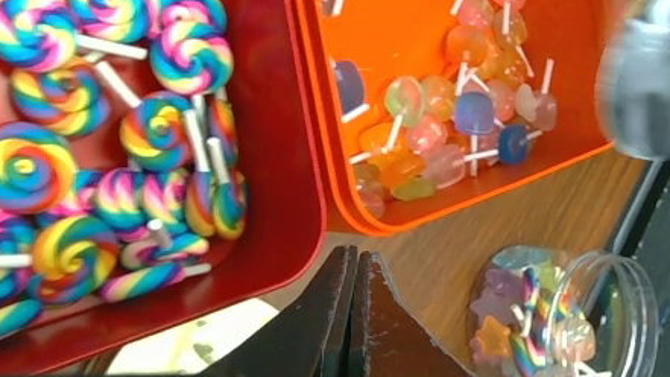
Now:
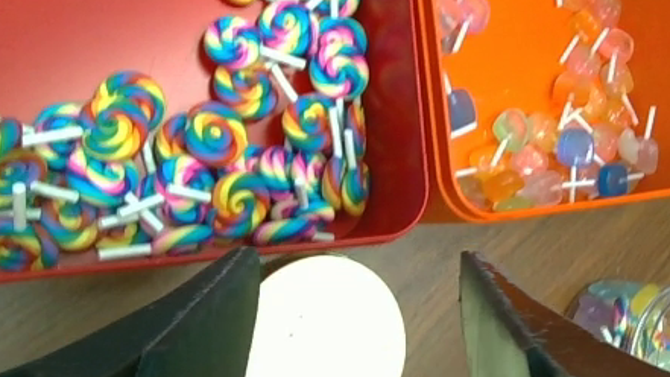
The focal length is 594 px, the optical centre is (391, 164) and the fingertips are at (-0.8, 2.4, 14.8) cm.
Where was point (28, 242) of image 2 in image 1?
out of view
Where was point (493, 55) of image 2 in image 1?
[378, 14]
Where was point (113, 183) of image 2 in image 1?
out of view
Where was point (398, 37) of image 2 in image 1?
[266, 4]
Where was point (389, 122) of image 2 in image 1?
[265, 117]
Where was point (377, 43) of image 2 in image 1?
[239, 16]
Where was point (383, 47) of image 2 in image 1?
[248, 21]
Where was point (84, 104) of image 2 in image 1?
out of view
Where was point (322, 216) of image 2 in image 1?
[192, 252]
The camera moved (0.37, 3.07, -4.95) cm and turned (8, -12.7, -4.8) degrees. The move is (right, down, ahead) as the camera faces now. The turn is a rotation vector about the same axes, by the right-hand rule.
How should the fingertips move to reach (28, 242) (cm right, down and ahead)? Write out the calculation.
Match in image 1: out of view, so can't triangulate
Depth by eye ~ 19.5 cm
Right of the camera ~ -12.1 cm
Down from the camera ~ 2.6 cm
Offset = (right, down, depth) - fingertips = (-12.1, 2.6, 19.5) - (-0.8, 2.4, 14.8) = (-11.3, 0.2, 4.7) cm
If I closed now, would that point be between the fingertips? no
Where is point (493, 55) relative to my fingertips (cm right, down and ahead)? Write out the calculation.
Match in image 1: (378, 14)
Lens distortion: small
Without the rotation = (378, 14) rotated by (-8, 12.7, 4.8) degrees = (519, 103)
Parallax in y = 103 - 55 = 48 px
Pixels from centre = 103 - 164 = -61 px
Depth = (focal length * move down - pixels from centre * move ahead) / parallax = (594 * 3.07 - (-61) * (-4.95)) / 48 = (1823.58 - 301.95) / 48 = 1521.63 / 48 = 31.7 cm
Right of the camera = (x - centre x) * depth / focal length = (493 - 391) * 31.7 / 594 = 5.4 cm
Down from the camera = (y - centre y) * depth / focal length = (55 - 164) * 31.7 / 594 = -5.8 cm
Offset = (right, down, depth) - fingertips = (5.4, -5.8, 31.7) - (-0.8, 2.4, 14.8) = (6.2, -8.2, 16.9) cm
If I closed now, would that point be between the fingertips? no
